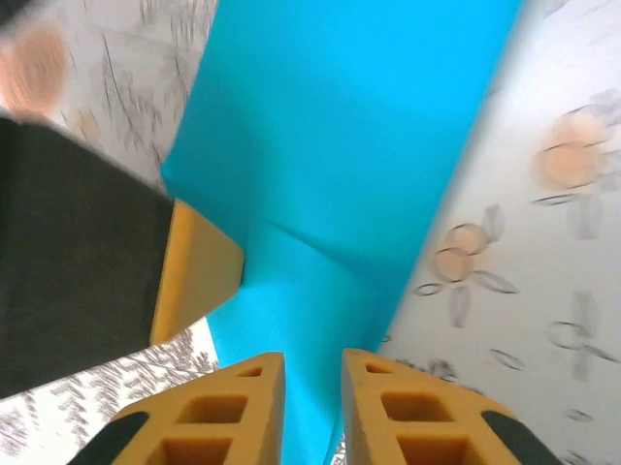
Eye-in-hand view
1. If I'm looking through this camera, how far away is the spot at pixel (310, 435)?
roughly 11.7 cm
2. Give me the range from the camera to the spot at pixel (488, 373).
roughly 9.9 cm
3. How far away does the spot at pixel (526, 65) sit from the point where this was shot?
roughly 9.6 cm
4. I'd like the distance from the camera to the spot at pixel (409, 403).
roughly 7.3 cm
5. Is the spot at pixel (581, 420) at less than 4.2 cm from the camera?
no
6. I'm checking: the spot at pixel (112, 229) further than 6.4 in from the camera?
no
